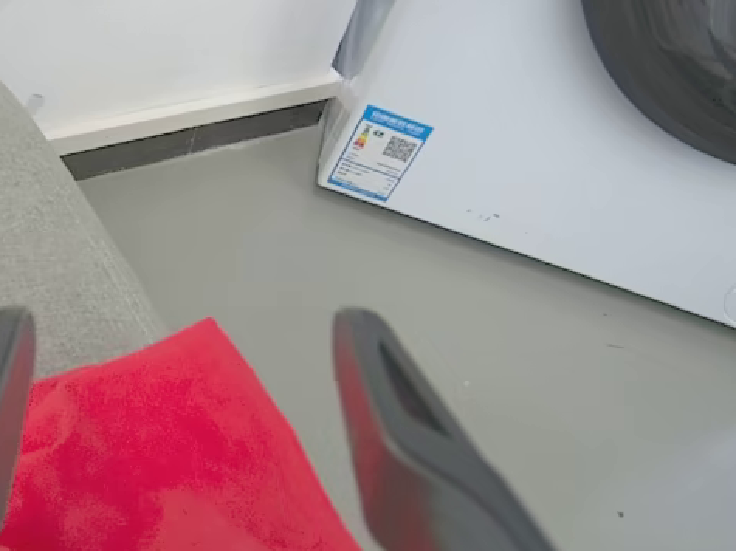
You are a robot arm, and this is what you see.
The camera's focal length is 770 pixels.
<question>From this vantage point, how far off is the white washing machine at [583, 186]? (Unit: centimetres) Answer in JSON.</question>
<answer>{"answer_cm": 85.4}</answer>
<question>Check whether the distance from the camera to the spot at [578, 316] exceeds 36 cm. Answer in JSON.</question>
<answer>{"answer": true}</answer>
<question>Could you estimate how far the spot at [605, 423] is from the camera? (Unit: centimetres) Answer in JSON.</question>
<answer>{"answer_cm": 78.2}</answer>
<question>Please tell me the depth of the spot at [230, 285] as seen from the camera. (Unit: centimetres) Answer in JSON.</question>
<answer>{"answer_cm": 73.7}</answer>
